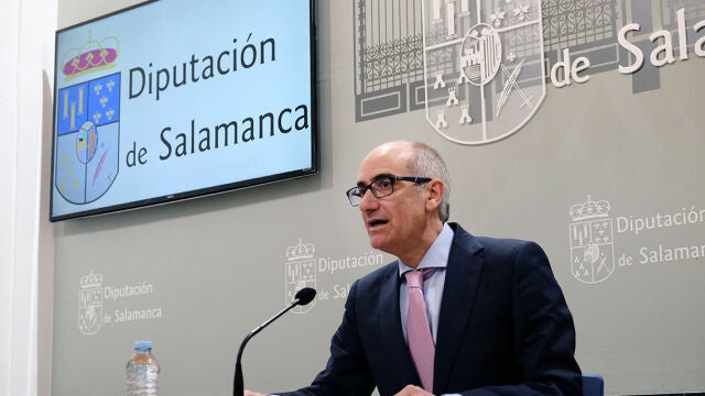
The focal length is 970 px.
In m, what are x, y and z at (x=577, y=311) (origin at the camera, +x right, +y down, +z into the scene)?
(0.75, 0.38, 3.20)

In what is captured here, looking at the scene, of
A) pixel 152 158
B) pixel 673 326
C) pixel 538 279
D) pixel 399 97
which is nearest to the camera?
pixel 538 279

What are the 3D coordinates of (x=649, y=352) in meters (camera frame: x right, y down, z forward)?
(0.93, 0.48, 3.01)

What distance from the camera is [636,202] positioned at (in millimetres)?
3107

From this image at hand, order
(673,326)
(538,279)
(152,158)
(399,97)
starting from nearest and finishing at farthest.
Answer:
(538,279)
(673,326)
(399,97)
(152,158)

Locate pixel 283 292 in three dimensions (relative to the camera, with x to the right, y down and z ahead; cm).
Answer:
(-29, 39, 403)

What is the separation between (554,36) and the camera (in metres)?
3.36

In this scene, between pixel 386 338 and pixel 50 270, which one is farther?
pixel 50 270

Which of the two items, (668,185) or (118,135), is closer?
(668,185)

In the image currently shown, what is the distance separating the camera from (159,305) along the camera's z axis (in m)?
4.45

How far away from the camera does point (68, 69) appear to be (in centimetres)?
498

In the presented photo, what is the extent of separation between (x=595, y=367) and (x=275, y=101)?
1.77 meters

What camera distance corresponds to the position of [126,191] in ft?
15.0

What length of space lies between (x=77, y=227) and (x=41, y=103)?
68cm

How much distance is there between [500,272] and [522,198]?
1.08 m

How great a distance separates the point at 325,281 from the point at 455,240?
4.82 feet

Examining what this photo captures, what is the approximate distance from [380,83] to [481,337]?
5.71 ft

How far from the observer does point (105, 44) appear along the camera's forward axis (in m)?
4.83

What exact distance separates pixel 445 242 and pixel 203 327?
201 centimetres

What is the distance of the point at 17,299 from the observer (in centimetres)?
473

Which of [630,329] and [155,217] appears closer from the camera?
[630,329]

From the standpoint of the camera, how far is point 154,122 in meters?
4.57

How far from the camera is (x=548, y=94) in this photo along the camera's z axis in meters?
3.36
